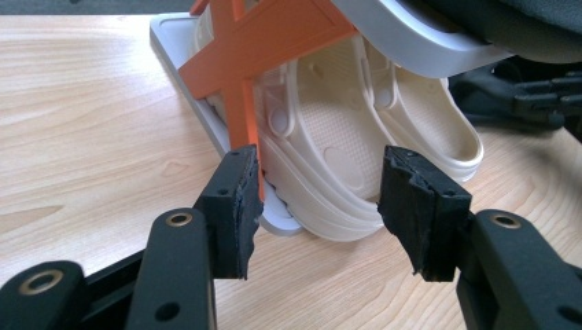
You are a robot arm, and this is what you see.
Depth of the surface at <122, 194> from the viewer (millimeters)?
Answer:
207 mm.
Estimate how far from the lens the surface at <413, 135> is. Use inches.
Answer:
9.7 in.
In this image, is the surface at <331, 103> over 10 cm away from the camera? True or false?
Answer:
True.
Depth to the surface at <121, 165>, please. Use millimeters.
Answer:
217 mm.
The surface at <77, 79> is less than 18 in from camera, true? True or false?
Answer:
True.
